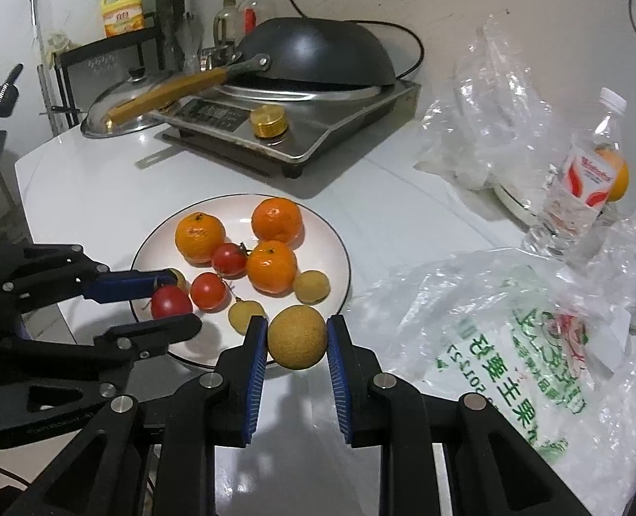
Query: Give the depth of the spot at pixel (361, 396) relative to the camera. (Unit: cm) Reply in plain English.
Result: The estimated depth of the spot at pixel (361, 396) from the camera is 7.8 centimetres.
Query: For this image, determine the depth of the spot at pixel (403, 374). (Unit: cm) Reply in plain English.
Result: The camera is separated from the spot at pixel (403, 374) by 19.1 centimetres.
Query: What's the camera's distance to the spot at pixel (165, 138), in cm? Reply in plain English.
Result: From the viewpoint of this photo, the spot at pixel (165, 138) is 43.4 centimetres away.
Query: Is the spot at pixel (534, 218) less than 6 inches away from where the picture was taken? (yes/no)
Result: no
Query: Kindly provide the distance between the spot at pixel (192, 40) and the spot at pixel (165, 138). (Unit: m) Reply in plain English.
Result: distance from the spot at pixel (192, 40) to the spot at pixel (165, 138) is roughly 0.633 metres
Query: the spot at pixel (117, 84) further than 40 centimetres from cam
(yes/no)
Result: yes
